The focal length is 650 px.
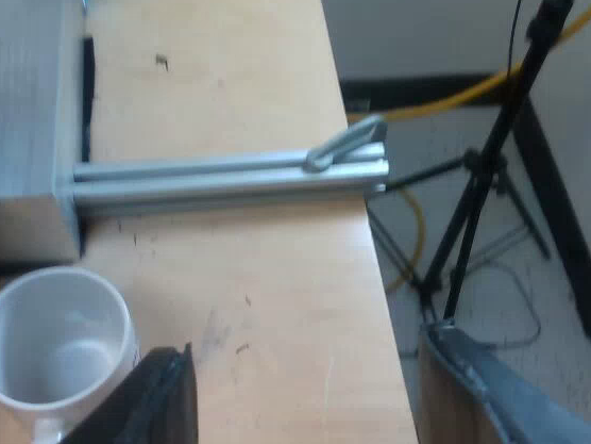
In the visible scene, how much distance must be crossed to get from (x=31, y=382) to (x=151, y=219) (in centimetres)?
15.4

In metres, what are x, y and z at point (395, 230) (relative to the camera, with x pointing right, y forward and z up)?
(0.225, 1.457, -0.019)

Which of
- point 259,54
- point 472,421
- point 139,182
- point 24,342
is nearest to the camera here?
point 472,421

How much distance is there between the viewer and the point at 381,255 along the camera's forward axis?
1.41 meters

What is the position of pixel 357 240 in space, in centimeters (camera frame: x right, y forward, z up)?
(4.9, 50.9, -1.4)

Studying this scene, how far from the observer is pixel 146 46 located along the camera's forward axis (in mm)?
609

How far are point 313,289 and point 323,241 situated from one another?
0.143ft

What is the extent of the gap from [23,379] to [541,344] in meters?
1.14

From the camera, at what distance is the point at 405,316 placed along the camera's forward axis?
4.340 ft

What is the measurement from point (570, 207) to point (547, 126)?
21.2 centimetres

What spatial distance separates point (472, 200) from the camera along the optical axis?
3.380 ft

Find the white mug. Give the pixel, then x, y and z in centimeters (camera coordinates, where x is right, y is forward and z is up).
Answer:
(52,336), at (-15.4, 41.1, -7.3)

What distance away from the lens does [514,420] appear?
89 mm

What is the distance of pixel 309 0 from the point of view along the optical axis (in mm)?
662

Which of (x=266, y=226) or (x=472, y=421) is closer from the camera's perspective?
(x=472, y=421)

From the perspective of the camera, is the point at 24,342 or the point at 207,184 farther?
the point at 207,184

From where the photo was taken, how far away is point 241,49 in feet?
2.02

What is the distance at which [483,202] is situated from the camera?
100.7 cm
